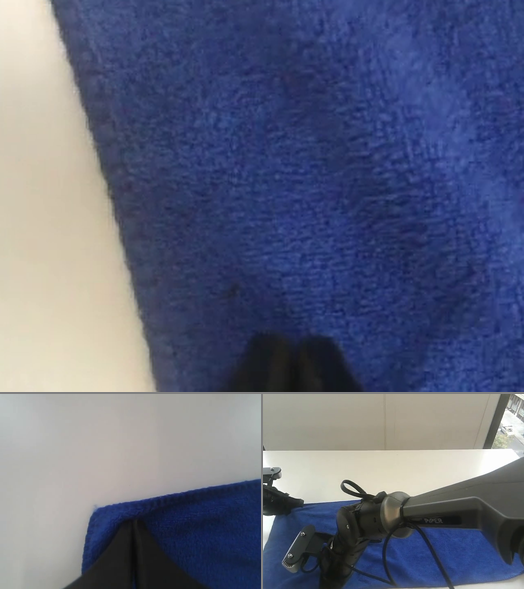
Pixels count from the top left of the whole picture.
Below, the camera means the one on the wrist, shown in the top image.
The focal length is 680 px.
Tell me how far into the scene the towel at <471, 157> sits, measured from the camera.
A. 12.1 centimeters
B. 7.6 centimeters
A. 12.1 centimeters
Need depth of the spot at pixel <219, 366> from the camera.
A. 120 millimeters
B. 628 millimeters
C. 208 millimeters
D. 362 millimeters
A. 120 millimeters
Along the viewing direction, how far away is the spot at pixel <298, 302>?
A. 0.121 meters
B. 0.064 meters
A. 0.121 meters
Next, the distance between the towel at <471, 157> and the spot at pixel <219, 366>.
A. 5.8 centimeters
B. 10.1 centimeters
A. 5.8 centimeters
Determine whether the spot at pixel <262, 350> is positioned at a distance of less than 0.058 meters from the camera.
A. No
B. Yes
A. No
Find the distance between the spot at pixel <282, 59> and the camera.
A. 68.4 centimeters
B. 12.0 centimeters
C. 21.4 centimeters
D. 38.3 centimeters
B. 12.0 centimeters
